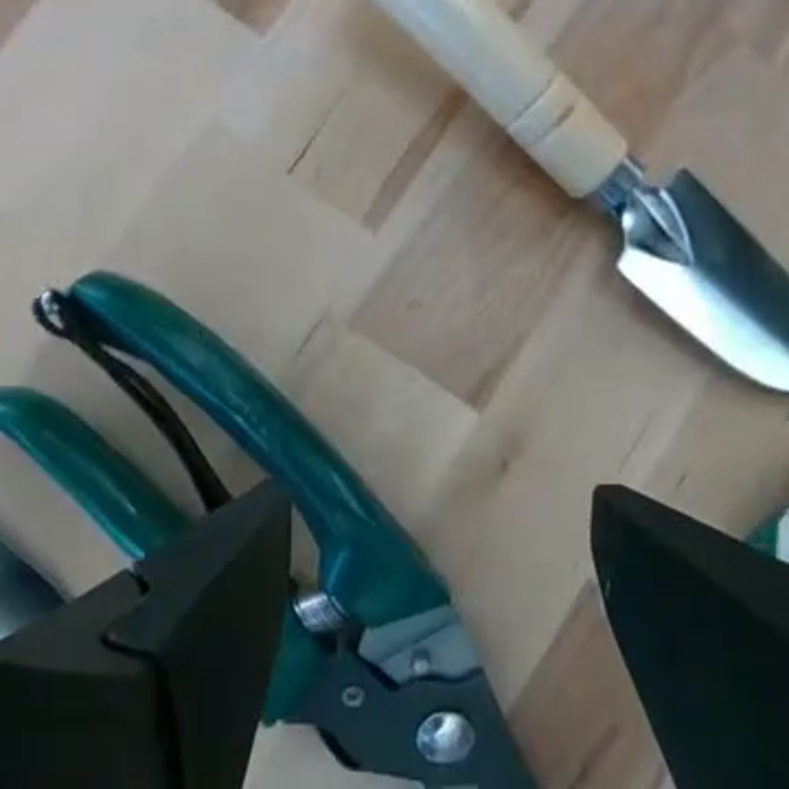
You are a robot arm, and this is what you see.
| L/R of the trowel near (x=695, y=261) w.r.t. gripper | right |
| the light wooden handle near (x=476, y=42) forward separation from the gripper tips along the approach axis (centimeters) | 7.5 |
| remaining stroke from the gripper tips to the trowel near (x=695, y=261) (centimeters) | 7.1 |
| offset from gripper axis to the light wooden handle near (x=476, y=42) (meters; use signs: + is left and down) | (-0.011, -0.076) |
